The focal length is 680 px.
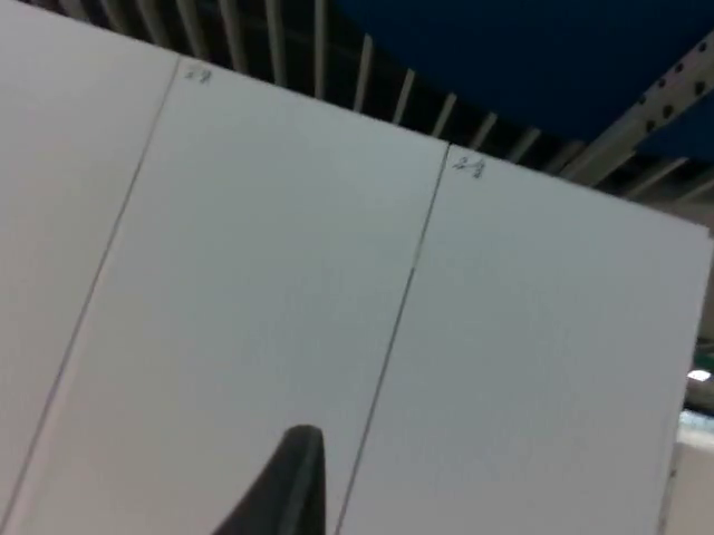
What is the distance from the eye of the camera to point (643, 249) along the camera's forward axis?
75.4 cm

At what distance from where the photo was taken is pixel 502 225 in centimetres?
74.7

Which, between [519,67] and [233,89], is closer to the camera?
[233,89]

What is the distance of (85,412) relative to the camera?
0.693 m

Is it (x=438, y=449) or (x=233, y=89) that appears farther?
(x=233, y=89)

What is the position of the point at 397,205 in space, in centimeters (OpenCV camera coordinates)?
(4.6, -8.9, 74.6)

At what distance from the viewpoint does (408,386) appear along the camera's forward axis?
0.686m

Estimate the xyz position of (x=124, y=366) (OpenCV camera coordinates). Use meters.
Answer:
(-0.238, 0.082, 0.701)

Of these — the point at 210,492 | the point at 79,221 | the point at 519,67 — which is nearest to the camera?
the point at 210,492

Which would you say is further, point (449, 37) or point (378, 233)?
point (449, 37)

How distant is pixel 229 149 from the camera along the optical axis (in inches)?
30.00

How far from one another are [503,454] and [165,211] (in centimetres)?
43.6

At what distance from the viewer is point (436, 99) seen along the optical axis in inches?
104.30

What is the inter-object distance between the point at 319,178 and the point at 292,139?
5.7 cm

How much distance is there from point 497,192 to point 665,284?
206mm

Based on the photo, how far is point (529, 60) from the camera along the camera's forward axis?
1.652 metres

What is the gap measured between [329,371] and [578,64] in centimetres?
118.8

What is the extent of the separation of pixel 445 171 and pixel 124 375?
0.407 meters

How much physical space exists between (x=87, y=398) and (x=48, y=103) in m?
0.345

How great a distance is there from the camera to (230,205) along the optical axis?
0.743 m

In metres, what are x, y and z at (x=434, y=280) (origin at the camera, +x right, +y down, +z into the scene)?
(0.083, -0.007, 0.721)

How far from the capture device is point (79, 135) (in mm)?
776

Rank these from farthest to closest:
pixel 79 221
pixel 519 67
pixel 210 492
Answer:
pixel 519 67, pixel 79 221, pixel 210 492
